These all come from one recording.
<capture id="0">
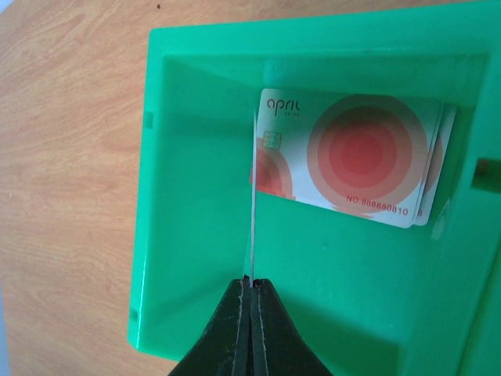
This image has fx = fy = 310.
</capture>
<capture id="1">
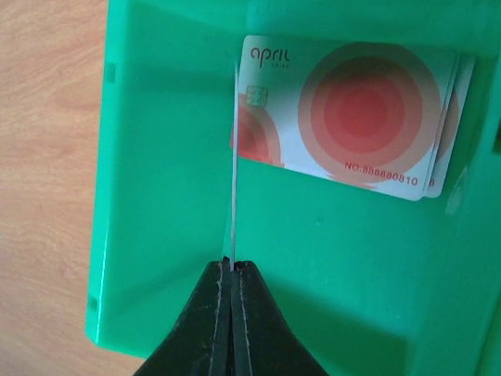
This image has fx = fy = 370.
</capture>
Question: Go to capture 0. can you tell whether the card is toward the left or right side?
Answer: right

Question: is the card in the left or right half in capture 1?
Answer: right

